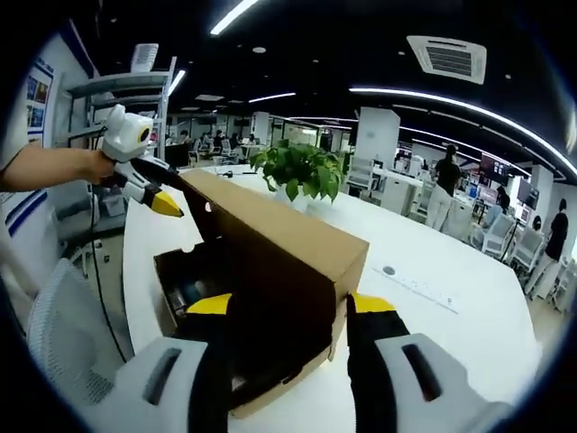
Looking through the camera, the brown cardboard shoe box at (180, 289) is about 29.3 centimeters away.
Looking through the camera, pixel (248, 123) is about 607.0 centimeters away.
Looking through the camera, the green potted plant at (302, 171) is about 66.6 centimeters away.
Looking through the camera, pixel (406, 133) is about 507.2 centimeters away.
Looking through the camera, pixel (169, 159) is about 223.4 centimeters away.
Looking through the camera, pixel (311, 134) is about 561.6 centimeters away.
